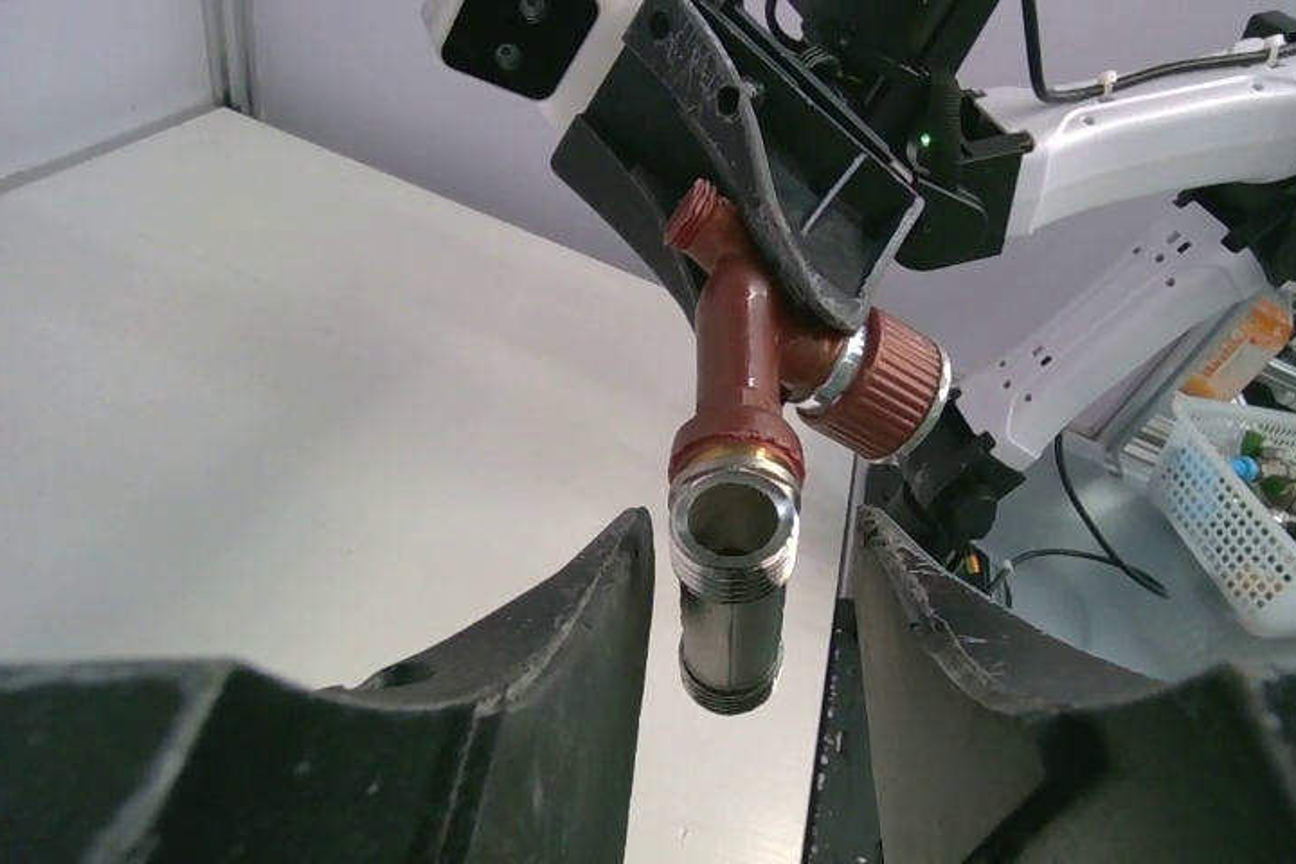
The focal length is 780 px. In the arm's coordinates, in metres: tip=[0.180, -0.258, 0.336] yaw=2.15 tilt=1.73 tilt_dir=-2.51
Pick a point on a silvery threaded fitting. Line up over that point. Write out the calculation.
Silvery threaded fitting: at (733, 495)
Going straight down, the gripper lands at: (753, 526)
Gap right in the picture ≈ -0.008 m
Gap up in the picture ≈ -0.005 m, after correcting for the viewing angle (in raw pixels, the point is above the landing spot)
Picture right, in the arm's axes = (cos(yaw), sin(yaw)) = (cos(2.15), sin(2.15)) = (-0.547, 0.837)
Picture up, in the arm's axes = (-sin(yaw), cos(yaw)) = (-0.837, -0.547)
Move = gap right × picture right + gap up × picture up = -0.008 × (-0.547, 0.837) + (-0.005) × (-0.837, -0.547) = (0.009, -0.004) m
New position = tip + move = (0.180, -0.258) + (0.009, -0.004) = (0.189, -0.262) m
Length of the move = √(0.009² + (-0.004)²) = 0.010 m
Already lined up (within 0.02 m)? 0.010 < 0.02, so yes
